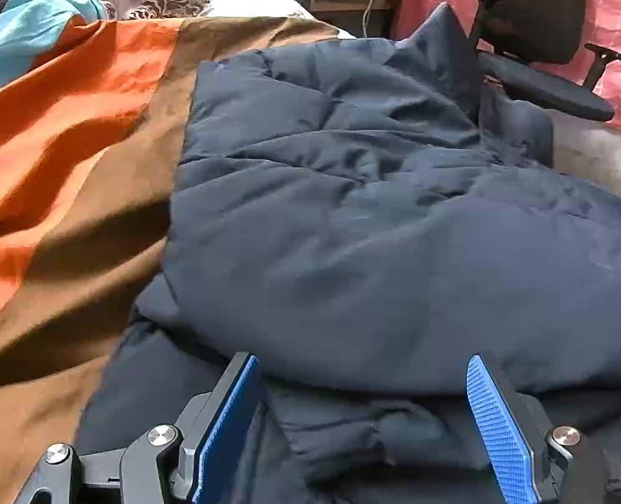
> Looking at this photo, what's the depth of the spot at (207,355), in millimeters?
194 millimeters
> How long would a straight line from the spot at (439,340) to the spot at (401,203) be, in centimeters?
7.5 centimeters
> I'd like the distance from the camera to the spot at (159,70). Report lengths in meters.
0.327 meters
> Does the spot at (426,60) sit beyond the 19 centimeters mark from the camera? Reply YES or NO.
YES
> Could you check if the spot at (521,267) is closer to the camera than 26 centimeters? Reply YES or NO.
YES
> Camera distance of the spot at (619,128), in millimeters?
1230 millimeters
